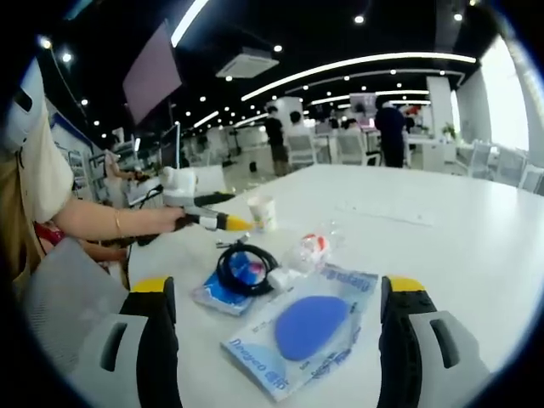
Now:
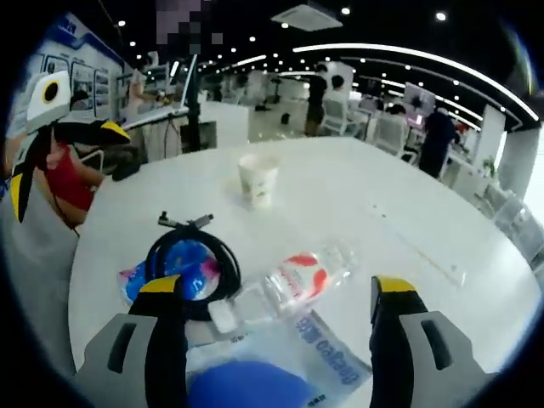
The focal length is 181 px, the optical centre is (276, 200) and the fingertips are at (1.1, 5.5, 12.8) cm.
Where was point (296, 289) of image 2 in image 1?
[311, 248]
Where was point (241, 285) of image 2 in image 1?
[279, 265]
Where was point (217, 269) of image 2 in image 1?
[260, 266]
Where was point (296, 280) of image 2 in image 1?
[309, 244]
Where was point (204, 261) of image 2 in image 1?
[250, 264]
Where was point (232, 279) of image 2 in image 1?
[273, 264]
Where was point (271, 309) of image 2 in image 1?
[302, 269]
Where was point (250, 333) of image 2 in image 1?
[295, 285]
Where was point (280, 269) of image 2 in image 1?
[299, 244]
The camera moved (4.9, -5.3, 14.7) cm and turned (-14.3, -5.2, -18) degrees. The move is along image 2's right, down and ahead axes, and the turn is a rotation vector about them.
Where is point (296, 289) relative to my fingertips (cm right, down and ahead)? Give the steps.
In image 1: (311, 248)
Lens distortion: small
Without the rotation = (311, 248) rotated by (14.3, 5.2, 18) degrees = (317, 214)
Parallax in y = 214 - 289 = -75 px
Pixels from centre = 214 - 200 = 14 px
Depth = (focal length · move down - pixels from centre · move ahead) / parallax = (181 · (-5.3) - 14 · 14.7) / (-75) = (-959.3 - 205.8) / (-75) = -1165.1 / (-75) = 15.5 cm
Right of the camera ≈ 1.9 cm
Down from the camera ≈ 8.5 cm
From the fingertips = (right, down, depth) - fingertips = (1.9, 8.5, 15.5) - (1.1, 5.5, 12.8) = (0.8, 3.0, 2.7) cm
Between the fingers? no
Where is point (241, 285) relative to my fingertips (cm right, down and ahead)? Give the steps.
In image 1: (279, 265)
Lens distortion: small
Without the rotation = (279, 265) rotated by (14.3, 5.2, 18) degrees = (282, 218)
Parallax in y = 218 - 285 = -67 px
Pixels from centre = 218 - 200 = 18 px
Depth = (focal length · move down - pixels from centre · move ahead) / parallax = (181 · (-5.3) - 18 · 14.7) / (-67) = (-959.3 - 264.6) / (-67) = -1223.9 / (-67) = 18.3 cm
Right of the camera ≈ -3.9 cm
Down from the camera ≈ 9.5 cm
From the fingertips = (right, down, depth) - fingertips = (-3.9, 9.5, 18.3) - (1.1, 5.5, 12.8) = (-5.0, 4.0, 5.5) cm
Between the fingers? no
